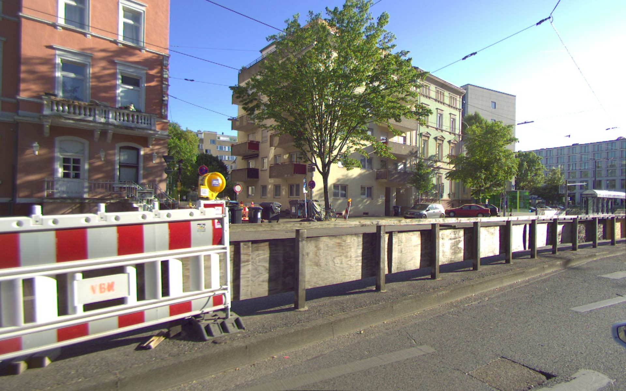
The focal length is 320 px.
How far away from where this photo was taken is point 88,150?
16.7 meters

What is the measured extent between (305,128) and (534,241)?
17.0 meters

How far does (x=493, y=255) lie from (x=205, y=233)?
24.1 feet

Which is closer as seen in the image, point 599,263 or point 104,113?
point 599,263

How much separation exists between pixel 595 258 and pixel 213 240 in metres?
10.4

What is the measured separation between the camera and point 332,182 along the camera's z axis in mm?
28752

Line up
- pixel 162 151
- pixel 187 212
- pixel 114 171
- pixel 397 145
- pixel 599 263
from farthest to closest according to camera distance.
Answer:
pixel 397 145 > pixel 187 212 > pixel 162 151 > pixel 114 171 > pixel 599 263

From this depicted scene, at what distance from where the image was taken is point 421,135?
38.1 meters

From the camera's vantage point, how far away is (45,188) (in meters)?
15.6

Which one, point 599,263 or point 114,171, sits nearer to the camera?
point 599,263

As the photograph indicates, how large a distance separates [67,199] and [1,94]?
224 inches

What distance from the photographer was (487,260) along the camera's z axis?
7276mm

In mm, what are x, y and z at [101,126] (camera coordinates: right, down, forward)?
(-11268, -3609, 16894)

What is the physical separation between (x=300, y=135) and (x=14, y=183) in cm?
1559

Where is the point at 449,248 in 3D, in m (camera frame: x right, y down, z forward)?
(2.53, 0.92, 6.04)

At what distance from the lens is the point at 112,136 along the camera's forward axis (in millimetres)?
17281

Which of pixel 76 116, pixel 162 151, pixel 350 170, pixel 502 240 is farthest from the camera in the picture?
pixel 350 170

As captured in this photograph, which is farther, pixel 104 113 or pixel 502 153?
pixel 502 153

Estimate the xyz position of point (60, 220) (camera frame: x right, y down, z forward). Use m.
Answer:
(-11.73, 0.99, 14.75)

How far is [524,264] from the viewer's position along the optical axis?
268 inches

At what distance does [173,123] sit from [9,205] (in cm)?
5206

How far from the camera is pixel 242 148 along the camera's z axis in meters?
33.4

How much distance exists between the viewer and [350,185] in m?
30.0
